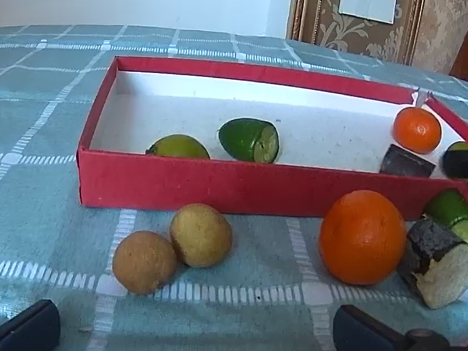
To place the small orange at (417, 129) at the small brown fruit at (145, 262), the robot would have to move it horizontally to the left in the image.
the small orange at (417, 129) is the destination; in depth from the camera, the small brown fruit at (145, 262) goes farther
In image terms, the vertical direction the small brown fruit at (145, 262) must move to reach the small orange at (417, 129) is up.
